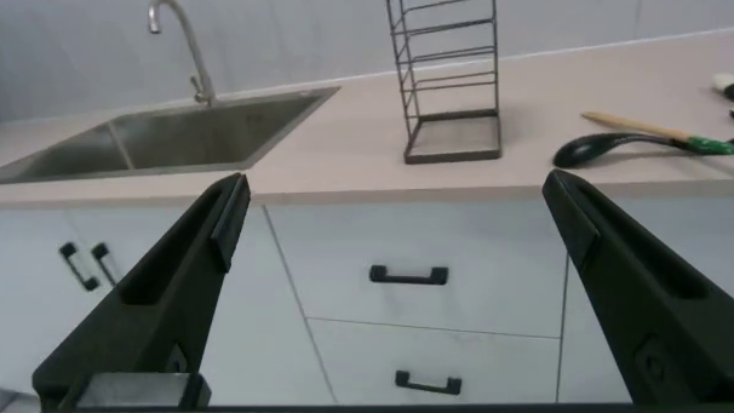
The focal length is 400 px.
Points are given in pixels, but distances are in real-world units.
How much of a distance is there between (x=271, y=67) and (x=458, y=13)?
0.504 metres

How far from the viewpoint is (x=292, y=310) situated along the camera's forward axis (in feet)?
2.058

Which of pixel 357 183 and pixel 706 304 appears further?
pixel 357 183

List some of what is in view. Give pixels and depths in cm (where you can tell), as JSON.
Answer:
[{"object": "rack", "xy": [451, 69], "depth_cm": 91.9}, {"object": "steel sink", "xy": [167, 130]}, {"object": "ladle", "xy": [613, 142], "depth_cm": 40.8}]

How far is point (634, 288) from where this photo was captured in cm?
8.7

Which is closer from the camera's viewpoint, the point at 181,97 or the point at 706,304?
the point at 706,304

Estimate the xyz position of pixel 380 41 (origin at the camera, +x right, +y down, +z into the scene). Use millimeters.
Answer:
(34, -396, 954)

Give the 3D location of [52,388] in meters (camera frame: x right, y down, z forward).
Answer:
(-0.053, 0.031, 0.067)

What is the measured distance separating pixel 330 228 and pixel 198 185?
0.216 meters

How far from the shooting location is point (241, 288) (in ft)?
2.092

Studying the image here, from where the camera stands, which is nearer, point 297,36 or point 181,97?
point 297,36

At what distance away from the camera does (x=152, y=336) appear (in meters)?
0.075

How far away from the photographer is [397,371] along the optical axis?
62.1 centimetres

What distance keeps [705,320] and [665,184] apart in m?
0.371

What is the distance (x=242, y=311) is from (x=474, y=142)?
0.464 meters

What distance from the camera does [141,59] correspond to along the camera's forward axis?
46.84 inches

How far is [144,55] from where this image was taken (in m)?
1.175

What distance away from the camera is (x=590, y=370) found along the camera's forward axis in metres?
0.504
